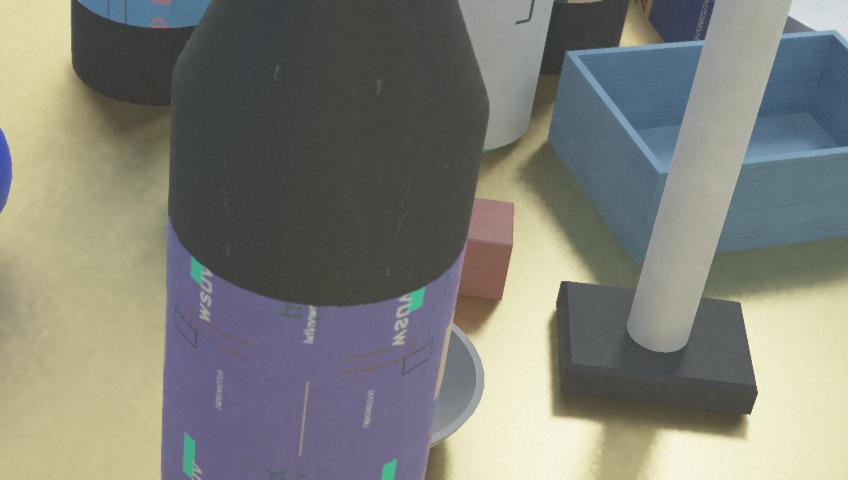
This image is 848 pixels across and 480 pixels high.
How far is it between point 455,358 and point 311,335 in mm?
190

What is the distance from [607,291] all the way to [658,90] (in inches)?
5.62

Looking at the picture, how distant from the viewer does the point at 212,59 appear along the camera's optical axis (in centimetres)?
34.2

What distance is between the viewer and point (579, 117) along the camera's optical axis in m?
0.666

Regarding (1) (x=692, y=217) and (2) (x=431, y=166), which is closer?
(2) (x=431, y=166)

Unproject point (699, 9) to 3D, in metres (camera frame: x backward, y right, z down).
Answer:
(-0.744, 0.134, -0.112)

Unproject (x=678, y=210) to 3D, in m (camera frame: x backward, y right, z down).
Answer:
(-0.531, 0.088, -0.010)

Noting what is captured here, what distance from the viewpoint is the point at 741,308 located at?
0.598 metres

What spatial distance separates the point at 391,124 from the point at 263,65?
3.1 centimetres

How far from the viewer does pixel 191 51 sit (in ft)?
1.154

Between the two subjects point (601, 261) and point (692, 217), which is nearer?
point (692, 217)

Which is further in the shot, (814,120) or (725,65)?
(814,120)

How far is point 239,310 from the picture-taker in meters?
0.363

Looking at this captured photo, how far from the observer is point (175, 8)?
2.141 ft

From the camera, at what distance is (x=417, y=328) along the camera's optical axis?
376 millimetres

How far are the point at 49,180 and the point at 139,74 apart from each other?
0.070m

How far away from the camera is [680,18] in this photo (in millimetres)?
764
